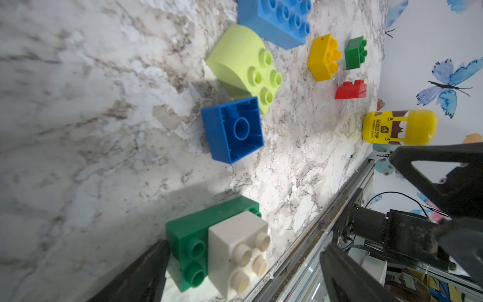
Can you tell how far the blue brick @ 232,123 is from the camera?
Answer:
0.100 m
How far does the small green brick @ 356,53 sit to either side of the jaws?
Answer:
Right 0.181 m
Up or down, and how much, to bring the fingers in line with the blue brick @ 232,123 in the wrist camera picture?
Answer:
Up 0.058 m
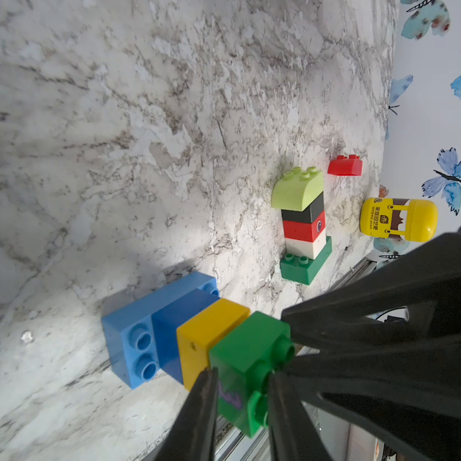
Can you tell how far the yellow brick @ 202,332 is from the camera?
Answer:
0.109 m
How far does the blue brick @ 184,308 sit to either side of the jaws?
Answer:
Left 0.028 m
Up or down, and how much, to bring the fingers in line with the yellow brick @ 202,332 in the wrist camera picture?
Answer:
Up 0.004 m
